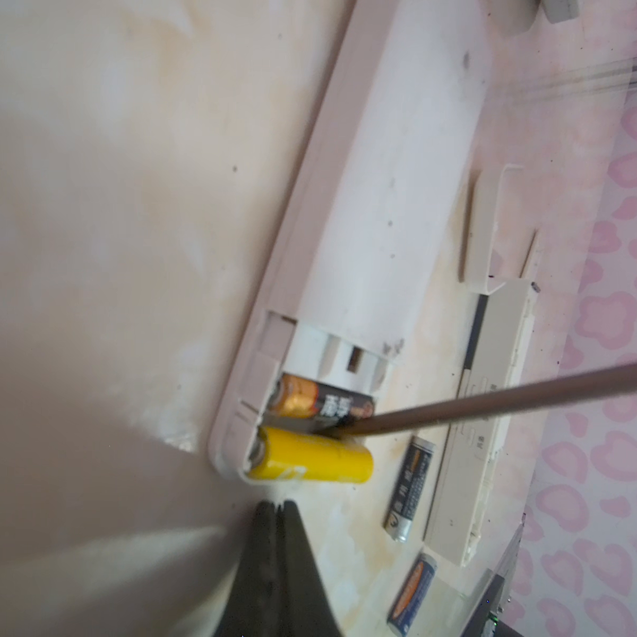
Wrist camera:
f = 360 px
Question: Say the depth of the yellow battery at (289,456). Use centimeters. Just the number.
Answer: 8.1

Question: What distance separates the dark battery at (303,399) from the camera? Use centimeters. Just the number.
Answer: 7.9

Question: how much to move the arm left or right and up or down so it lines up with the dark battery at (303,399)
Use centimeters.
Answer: right by 0.7 and up by 3.7

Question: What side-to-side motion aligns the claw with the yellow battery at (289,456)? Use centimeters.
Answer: right by 0.4

